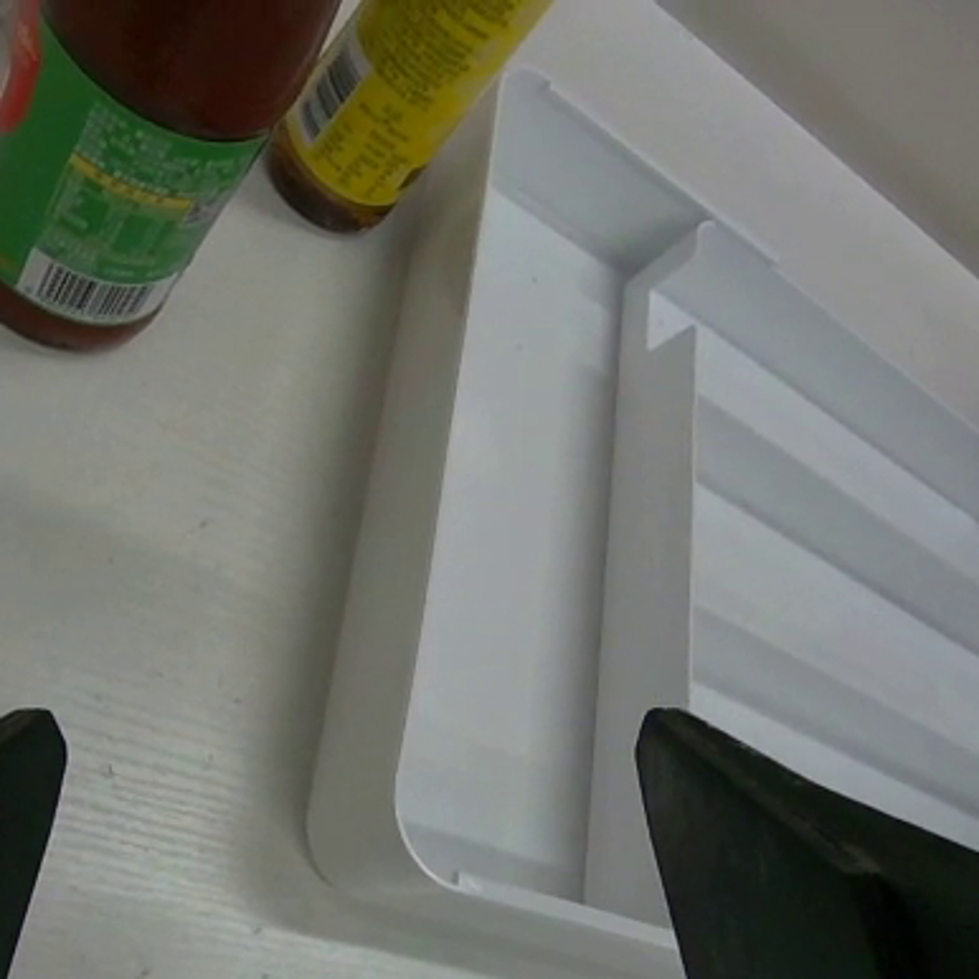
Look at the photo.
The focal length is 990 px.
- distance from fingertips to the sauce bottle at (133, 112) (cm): 12
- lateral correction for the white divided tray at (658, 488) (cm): 10 right
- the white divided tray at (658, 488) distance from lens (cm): 32
